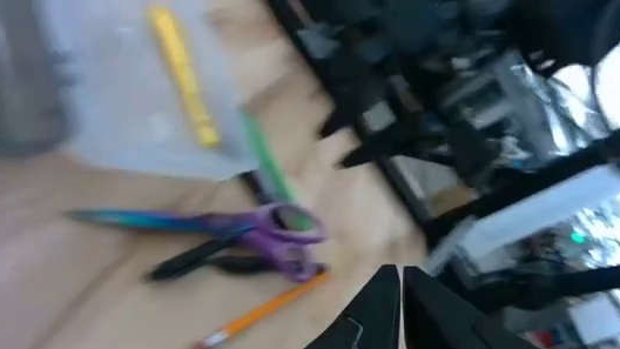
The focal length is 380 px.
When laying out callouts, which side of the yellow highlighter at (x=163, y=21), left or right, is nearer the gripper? right
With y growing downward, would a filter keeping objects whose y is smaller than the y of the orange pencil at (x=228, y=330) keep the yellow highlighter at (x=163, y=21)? yes
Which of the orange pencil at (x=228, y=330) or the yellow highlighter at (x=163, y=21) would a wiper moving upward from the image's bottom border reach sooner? the orange pencil
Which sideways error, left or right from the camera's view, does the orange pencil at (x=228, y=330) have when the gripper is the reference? left
